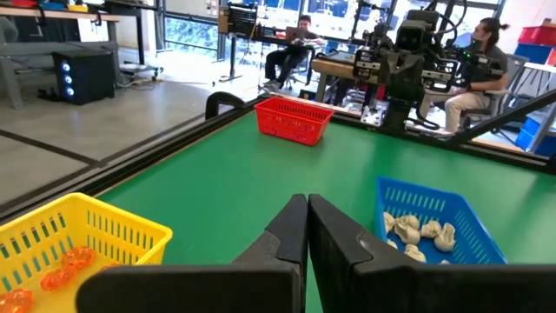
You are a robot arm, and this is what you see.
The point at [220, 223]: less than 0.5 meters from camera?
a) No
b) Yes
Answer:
b) Yes
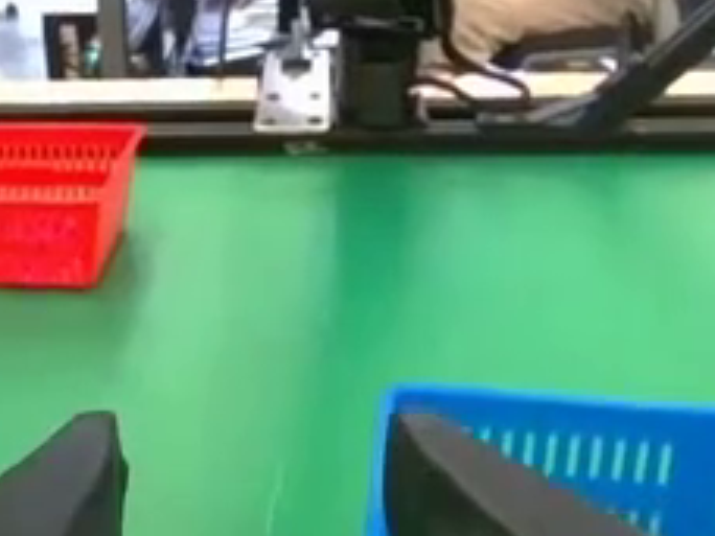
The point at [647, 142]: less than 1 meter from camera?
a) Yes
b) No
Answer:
a) Yes
